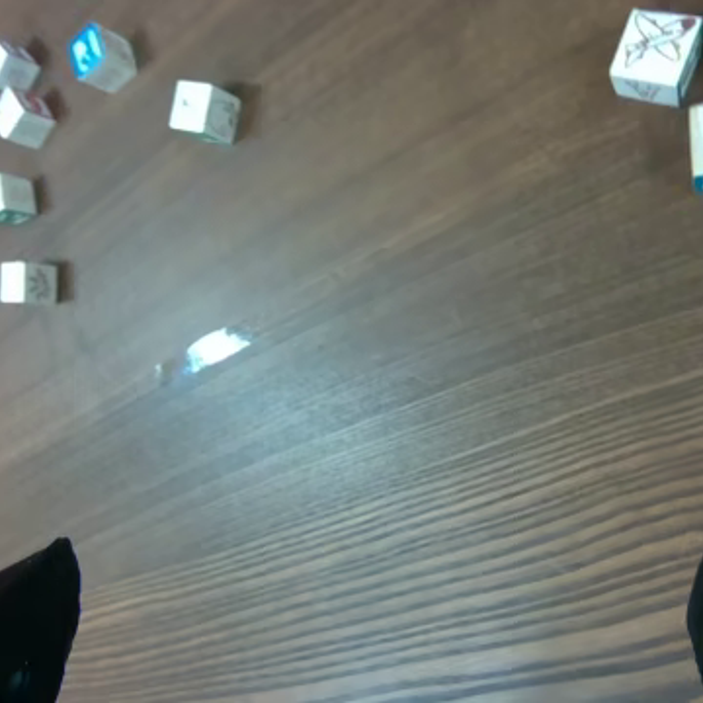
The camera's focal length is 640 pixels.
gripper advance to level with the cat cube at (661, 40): 9.2 inches
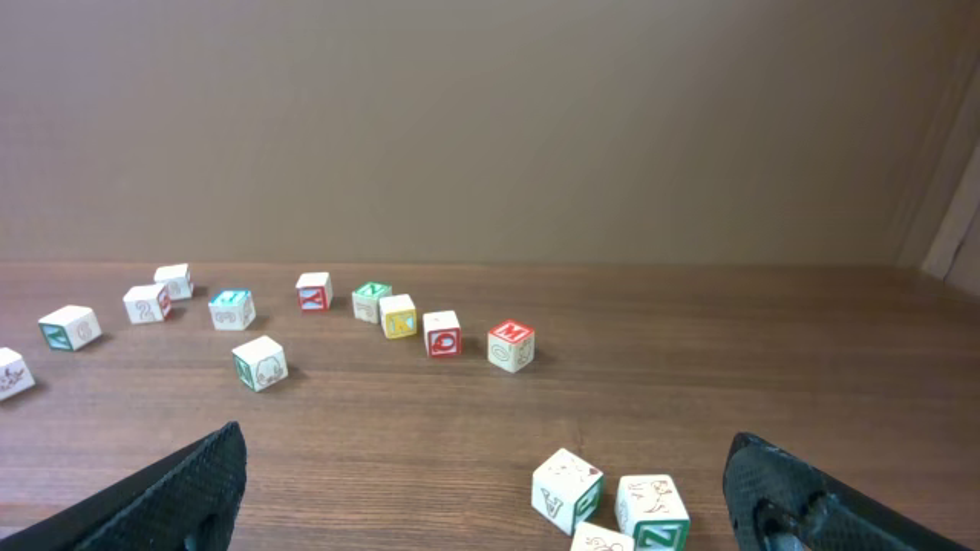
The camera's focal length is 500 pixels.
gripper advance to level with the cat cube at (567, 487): 5.4 inches
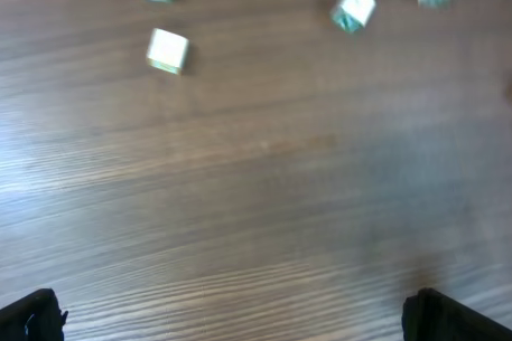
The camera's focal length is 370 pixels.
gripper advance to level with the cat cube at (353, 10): 14.0 inches
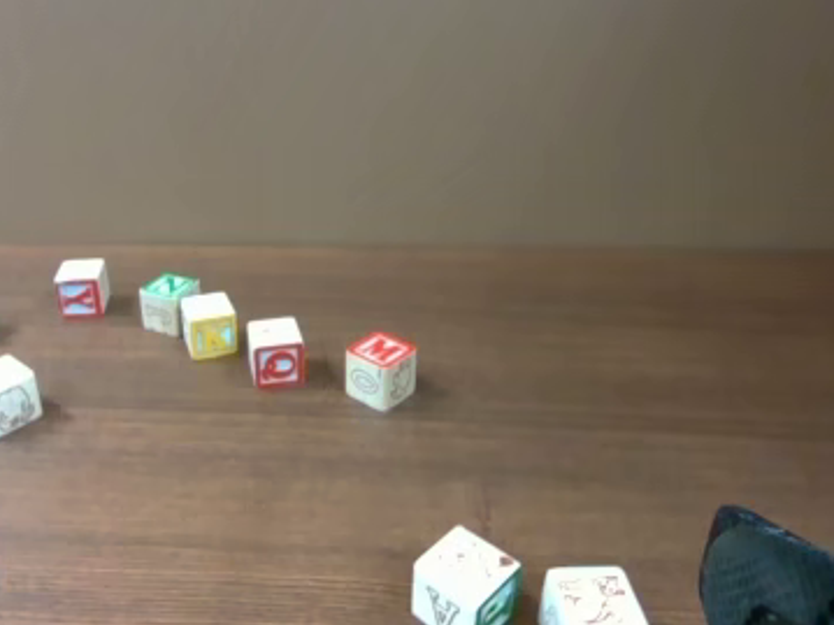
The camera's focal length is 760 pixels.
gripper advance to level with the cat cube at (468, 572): 5.6 inches
